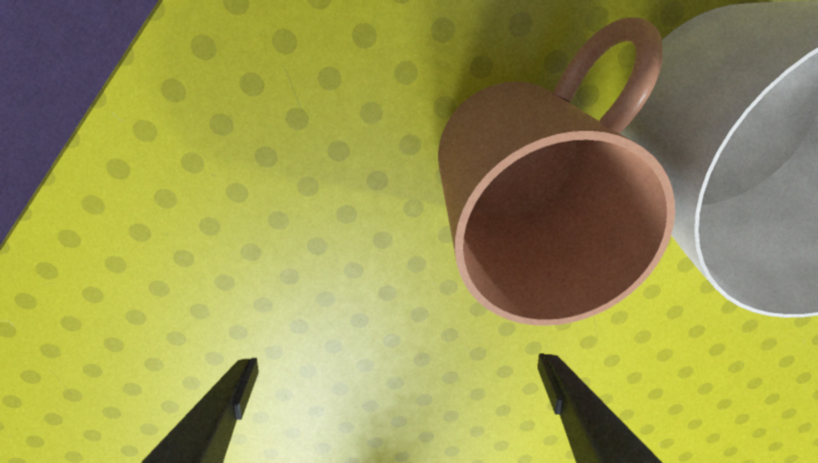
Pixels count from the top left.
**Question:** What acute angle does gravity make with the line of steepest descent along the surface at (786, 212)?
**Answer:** Approx. 7 degrees

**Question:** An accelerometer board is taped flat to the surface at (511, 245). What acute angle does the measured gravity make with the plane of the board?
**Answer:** Approx. 4 degrees

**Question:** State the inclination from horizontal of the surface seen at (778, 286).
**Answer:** Approx. 86 degrees

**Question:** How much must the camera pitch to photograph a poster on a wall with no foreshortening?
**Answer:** Approx. 60 degrees

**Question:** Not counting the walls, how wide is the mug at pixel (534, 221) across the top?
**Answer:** Approx. 9 cm

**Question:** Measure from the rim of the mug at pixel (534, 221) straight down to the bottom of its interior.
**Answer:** Approx. 9 cm

